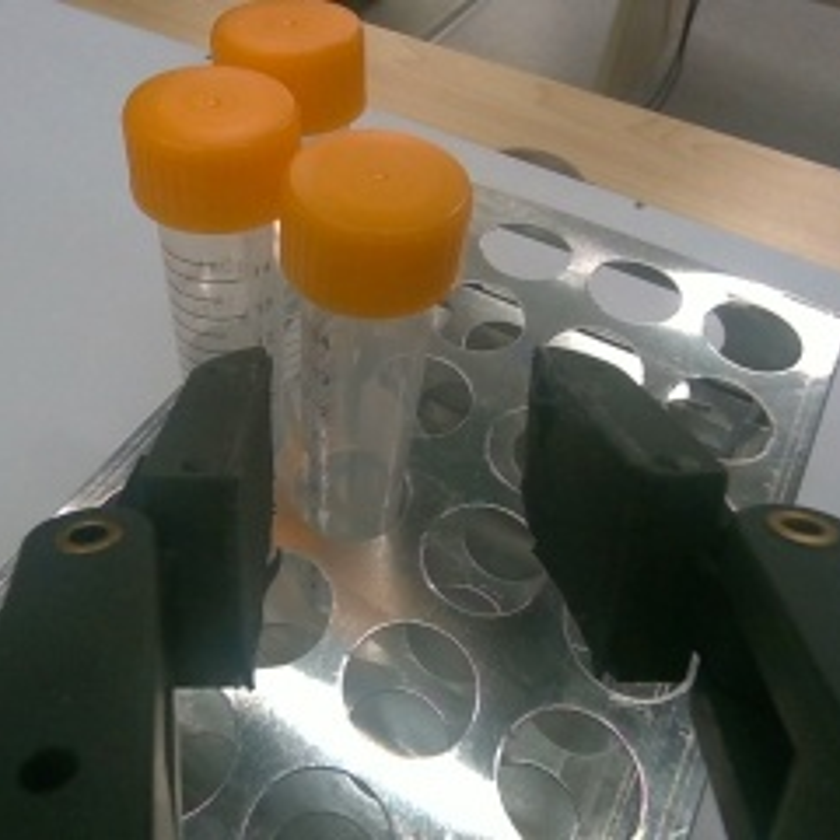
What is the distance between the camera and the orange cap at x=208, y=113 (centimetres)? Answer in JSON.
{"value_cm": 9}
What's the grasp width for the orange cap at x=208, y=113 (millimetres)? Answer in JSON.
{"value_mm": 19}
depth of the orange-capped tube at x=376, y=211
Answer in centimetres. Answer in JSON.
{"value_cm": 8}
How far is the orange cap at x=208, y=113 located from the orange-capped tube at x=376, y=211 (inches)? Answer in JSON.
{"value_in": 1}
